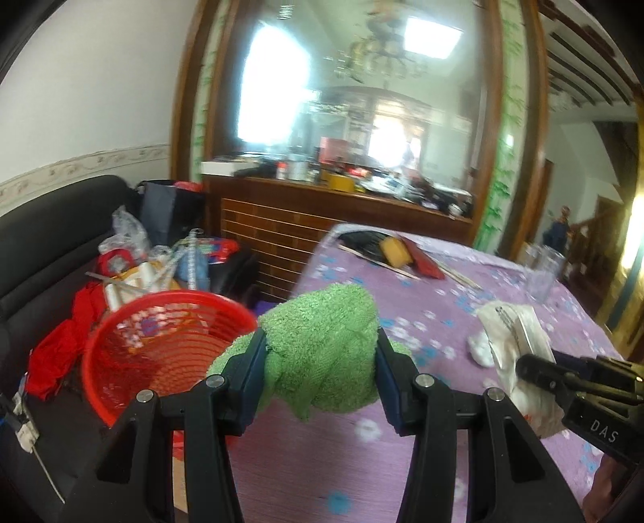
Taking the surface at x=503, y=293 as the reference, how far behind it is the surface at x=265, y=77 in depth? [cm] 44.8 centimeters
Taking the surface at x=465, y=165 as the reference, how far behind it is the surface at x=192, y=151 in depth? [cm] 23.1 centimeters
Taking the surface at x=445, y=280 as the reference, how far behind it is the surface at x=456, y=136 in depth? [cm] 34.5 centimeters
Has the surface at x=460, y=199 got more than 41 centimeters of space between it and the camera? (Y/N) Y
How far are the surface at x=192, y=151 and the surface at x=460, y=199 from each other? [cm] 136.6 centimeters
